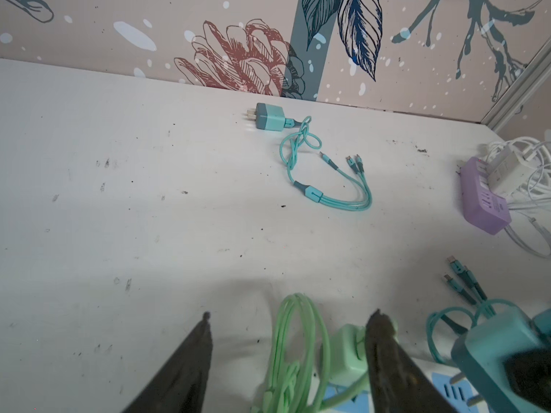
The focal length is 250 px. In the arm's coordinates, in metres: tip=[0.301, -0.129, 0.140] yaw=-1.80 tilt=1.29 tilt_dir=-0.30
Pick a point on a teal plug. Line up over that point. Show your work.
Teal plug: at (267, 114)
Going straight down, the gripper lands at: (242, 398)
Gap right in the image ≈ -0.005 m, ignoring height (the point only appears right of the landing spot because of the viewpoint)
Gap up in the image ≈ 0.337 m
Image right, in the arm's axes = (cos(yaw), sin(yaw)) = (cos(-1.80), sin(-1.80)) = (-0.227, -0.974)
Image up, in the arm's axes = (-sin(yaw), cos(yaw)) = (0.974, -0.227)
Move = gap right · image right + gap up · image up = -0.005 · (-0.227, -0.974) + 0.337 · (0.974, -0.227) = (0.329, -0.072) m
Target = tip + move = (0.301, -0.129) + (0.329, -0.072) = (0.630, -0.201) m
Length of the move = √(0.329² + (-0.072)²) = 0.337 m
Lined up before the move (within 0.02 m)? 0.337 ≥ 0.02, so no
